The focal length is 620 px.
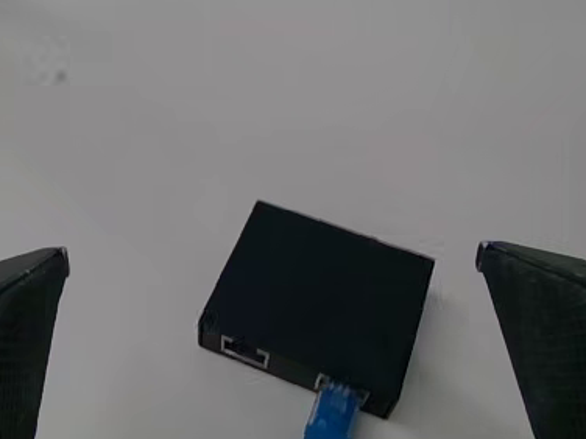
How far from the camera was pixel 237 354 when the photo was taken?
169mm

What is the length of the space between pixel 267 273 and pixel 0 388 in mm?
107

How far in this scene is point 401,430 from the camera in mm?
164

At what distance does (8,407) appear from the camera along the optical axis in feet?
0.229

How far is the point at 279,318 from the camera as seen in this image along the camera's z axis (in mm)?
164

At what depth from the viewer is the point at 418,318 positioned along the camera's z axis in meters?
0.167

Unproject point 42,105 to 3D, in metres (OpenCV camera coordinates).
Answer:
(-0.098, -0.045, 0.231)

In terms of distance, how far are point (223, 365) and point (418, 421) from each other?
5.4 cm

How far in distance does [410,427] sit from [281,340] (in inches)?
1.60

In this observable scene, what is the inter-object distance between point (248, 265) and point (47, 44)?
0.491 feet

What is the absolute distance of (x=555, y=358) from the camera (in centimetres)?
8.5

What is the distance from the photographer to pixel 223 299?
165mm

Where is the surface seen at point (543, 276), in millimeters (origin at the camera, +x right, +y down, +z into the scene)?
(34, 8, 90)

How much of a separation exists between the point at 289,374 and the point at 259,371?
1.1 centimetres

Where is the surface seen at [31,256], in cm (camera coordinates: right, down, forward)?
(-4.1, 0.6, 9.2)

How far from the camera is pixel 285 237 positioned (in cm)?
17.8

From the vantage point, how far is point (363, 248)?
17.8 cm
